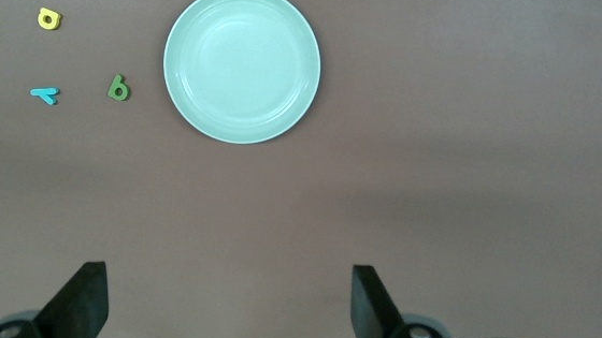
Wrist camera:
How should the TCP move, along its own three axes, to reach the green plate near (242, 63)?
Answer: 0.4 in to the left, 3.6 in up, 15.6 in forward
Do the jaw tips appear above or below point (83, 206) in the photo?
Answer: Below
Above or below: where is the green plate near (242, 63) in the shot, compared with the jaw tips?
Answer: Above
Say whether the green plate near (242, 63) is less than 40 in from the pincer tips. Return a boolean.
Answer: True
